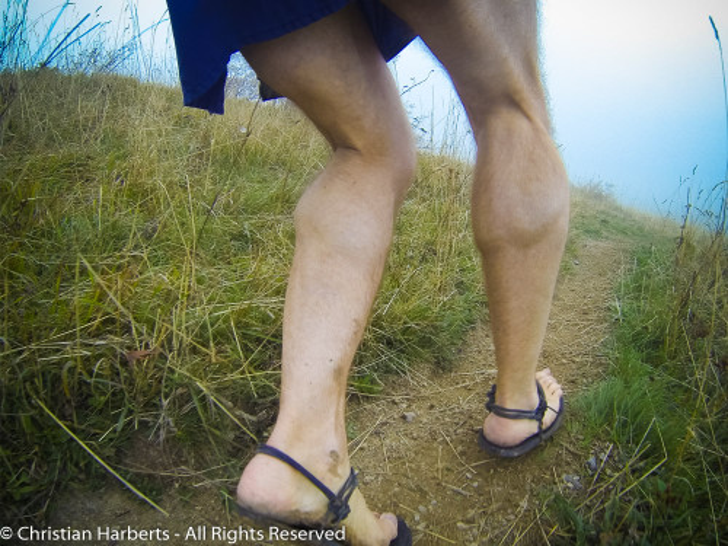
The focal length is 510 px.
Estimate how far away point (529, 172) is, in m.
0.583
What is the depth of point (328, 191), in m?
0.571
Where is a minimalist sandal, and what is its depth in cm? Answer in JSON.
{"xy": [521, 415], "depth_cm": 68.6}
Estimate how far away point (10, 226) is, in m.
0.816
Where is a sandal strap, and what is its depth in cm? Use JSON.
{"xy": [331, 495], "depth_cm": 50.7}
